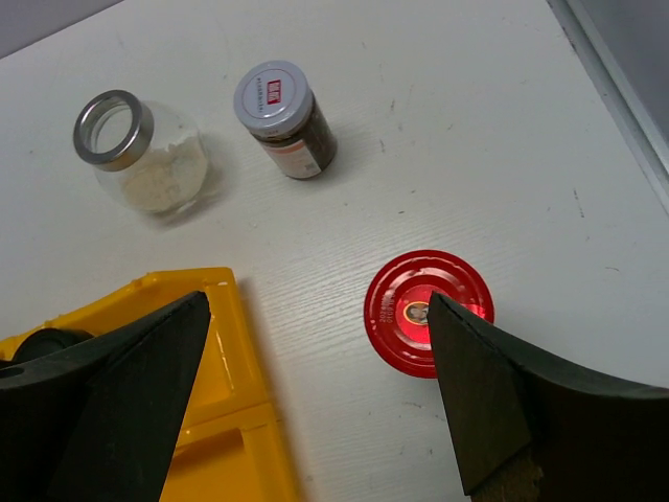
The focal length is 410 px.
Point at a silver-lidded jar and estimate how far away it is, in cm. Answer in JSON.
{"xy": [142, 146], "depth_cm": 33.5}
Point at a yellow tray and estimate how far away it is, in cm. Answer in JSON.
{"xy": [231, 454], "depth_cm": 34.6}
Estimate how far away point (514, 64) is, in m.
0.37
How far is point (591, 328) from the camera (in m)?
0.31
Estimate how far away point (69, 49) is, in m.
0.52
